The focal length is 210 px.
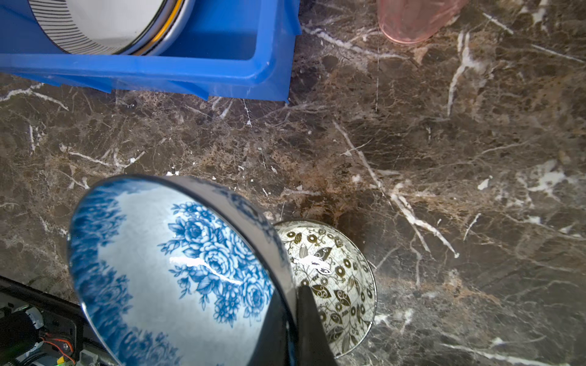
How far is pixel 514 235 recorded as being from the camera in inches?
7.36

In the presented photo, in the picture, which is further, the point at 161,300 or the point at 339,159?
the point at 339,159

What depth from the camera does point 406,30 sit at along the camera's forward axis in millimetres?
174

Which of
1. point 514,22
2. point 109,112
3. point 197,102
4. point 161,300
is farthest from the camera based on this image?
point 109,112

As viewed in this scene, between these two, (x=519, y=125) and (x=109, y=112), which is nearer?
(x=519, y=125)

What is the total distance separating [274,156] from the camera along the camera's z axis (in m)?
0.237

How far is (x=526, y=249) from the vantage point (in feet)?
0.608

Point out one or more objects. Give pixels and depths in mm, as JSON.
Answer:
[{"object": "leaf-patterned bowl", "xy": [342, 285], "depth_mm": 203}, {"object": "blue floral bowl", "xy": [177, 269], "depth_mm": 136}]

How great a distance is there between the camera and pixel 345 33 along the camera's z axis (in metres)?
0.212

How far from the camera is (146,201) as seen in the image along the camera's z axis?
109mm

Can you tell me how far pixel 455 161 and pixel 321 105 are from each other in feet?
0.457

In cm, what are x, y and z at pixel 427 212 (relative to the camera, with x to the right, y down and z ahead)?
(13.3, 2.9, 20.3)

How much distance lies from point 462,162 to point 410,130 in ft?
0.175

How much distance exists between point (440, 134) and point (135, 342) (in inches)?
10.87

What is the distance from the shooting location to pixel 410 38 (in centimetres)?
18.4

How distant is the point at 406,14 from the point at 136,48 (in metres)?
0.244

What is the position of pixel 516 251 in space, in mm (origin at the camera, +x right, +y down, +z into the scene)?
(204, 60, 187)

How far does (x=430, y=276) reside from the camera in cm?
20.5
